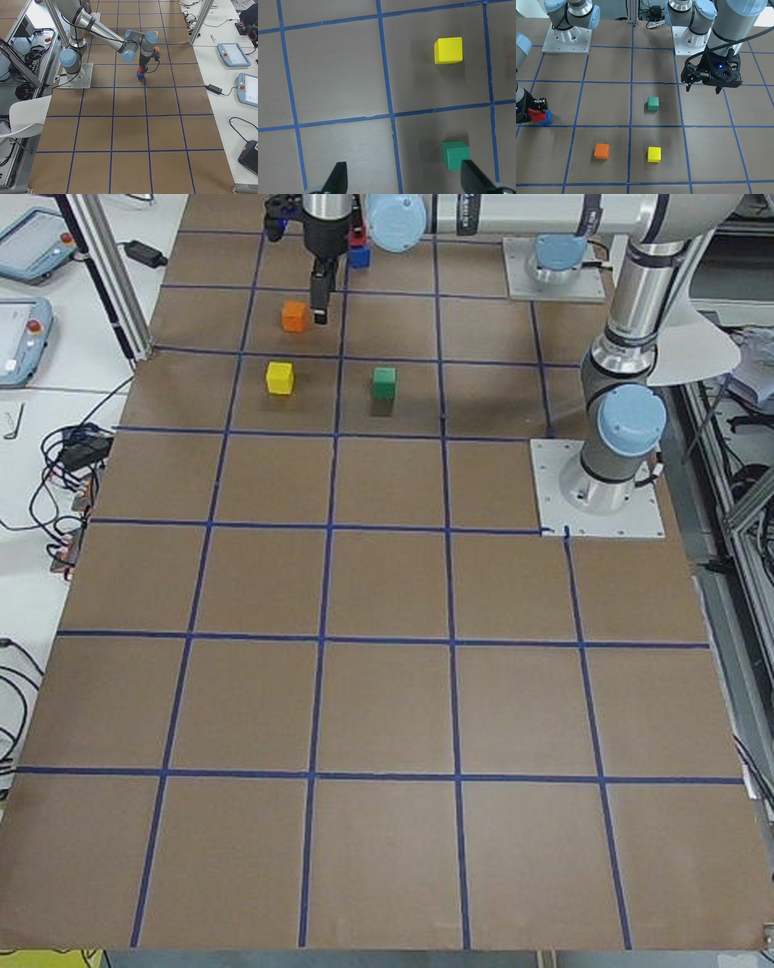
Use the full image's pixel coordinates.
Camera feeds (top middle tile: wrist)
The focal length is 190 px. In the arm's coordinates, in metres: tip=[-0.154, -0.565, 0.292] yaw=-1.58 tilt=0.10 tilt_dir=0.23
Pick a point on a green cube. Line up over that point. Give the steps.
Green cube: pixel (456, 155)
Going straight down, the gripper lands at: (397, 119)
Error right in the image ≈ 0.127 m
Error up in the image ≈ -0.076 m
Image right, in the arm's axes = (cos(yaw), sin(yaw)) = (cos(-1.58), sin(-1.58)) = (-0.009, -1.000)
Image up, in the arm's axes = (-sin(yaw), cos(yaw)) = (1.000, -0.009)
Move = error right × image right + error up × image up = 0.127 × (-0.009, -1.000) + (-0.076) × (1.000, -0.009) = (-0.077, -0.126) m
New position = tip + move = (-0.154, -0.565) + (-0.077, -0.126) = (-0.231, -0.691) m
Length of the move = √((-0.077)² + (-0.126)²) = 0.148 m
Lined up to begin with (within 0.02 m)? 0.148 ≥ 0.02, so no
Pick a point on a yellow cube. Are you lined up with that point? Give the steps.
Yellow cube: pixel (448, 50)
Going straight down, the gripper lands at: (397, 119)
Error right in the image ≈ 0.110 m
Error up in the image ≈ 0.150 m
Image right, in the arm's axes = (cos(yaw), sin(yaw)) = (cos(-1.58), sin(-1.58)) = (-0.009, -1.000)
Image up, in the arm's axes = (-sin(yaw), cos(yaw)) = (1.000, -0.009)
Move = error right × image right + error up × image up = 0.110 × (-0.009, -1.000) + 0.150 × (1.000, -0.009) = (0.149, -0.111) m
New position = tip + move = (-0.154, -0.565) + (0.149, -0.111) = (-0.005, -0.676) m
Length of the move = √(0.149² + (-0.111)²) = 0.186 m
Lined up (within 0.02 m)? 0.186 ≥ 0.02, so no
